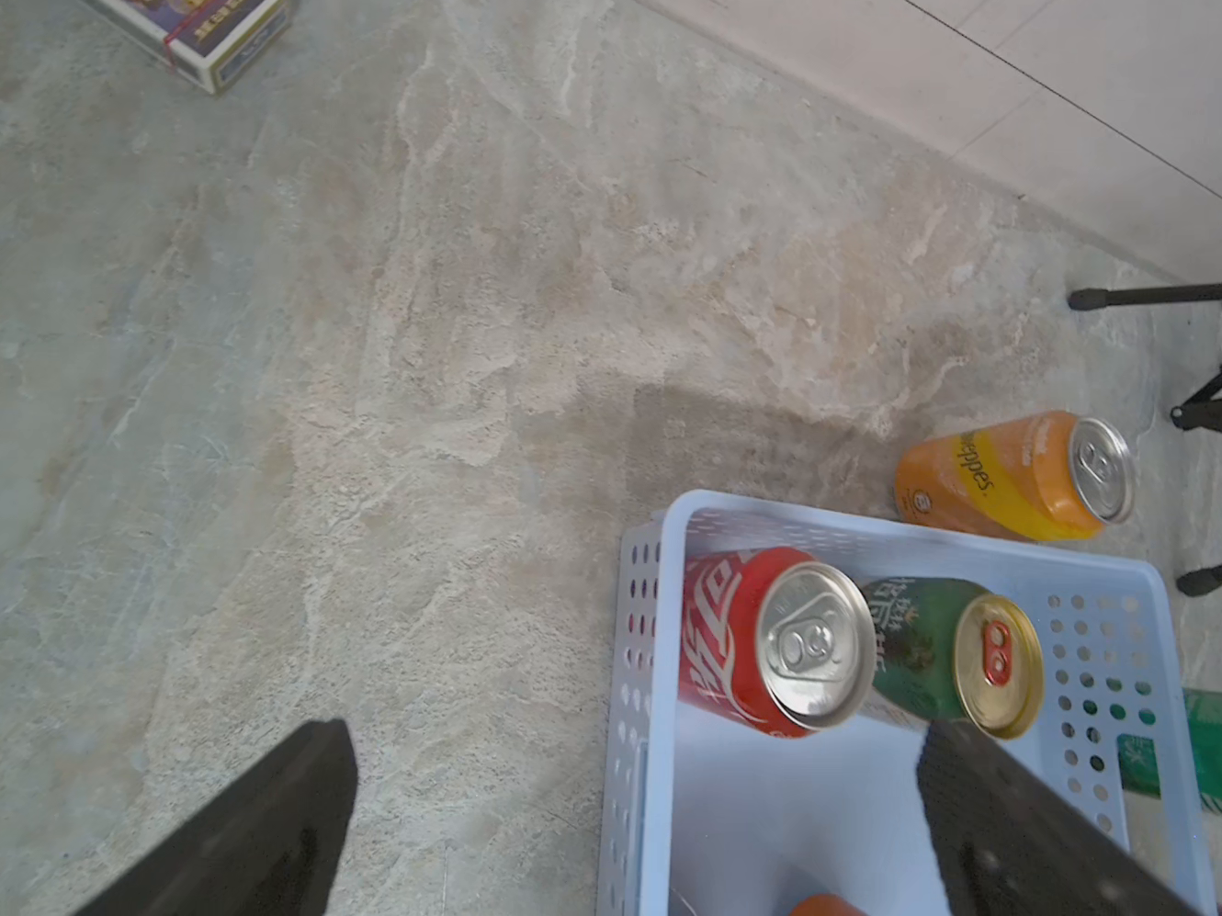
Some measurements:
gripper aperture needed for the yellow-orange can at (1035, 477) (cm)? I'd say 6.1 cm.
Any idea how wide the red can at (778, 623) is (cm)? The red can at (778, 623): about 7.2 cm.
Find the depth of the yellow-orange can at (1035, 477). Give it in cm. 31.2 cm.
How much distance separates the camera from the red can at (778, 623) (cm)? About 21.6 cm.
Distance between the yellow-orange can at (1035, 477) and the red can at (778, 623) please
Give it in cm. Approximately 18.4 cm.
